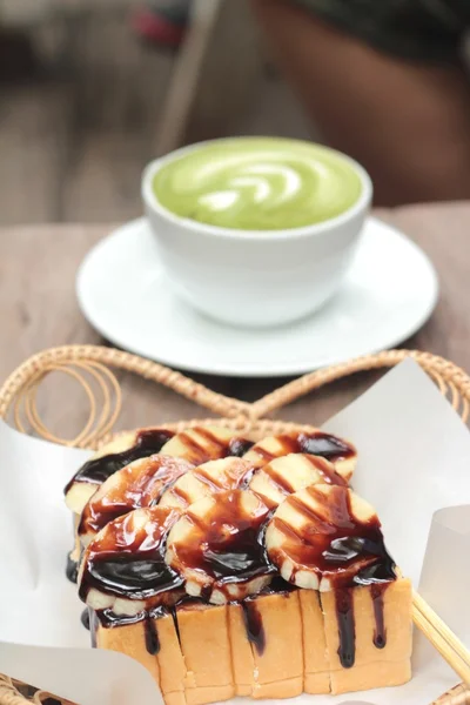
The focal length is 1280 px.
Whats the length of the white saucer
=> 0.155 m
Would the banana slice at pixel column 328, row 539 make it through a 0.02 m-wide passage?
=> no
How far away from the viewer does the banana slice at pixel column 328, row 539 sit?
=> 0.405 m
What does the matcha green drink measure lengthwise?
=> 0.088 m
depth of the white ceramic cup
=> 0.530 m
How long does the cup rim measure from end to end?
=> 0.096 m
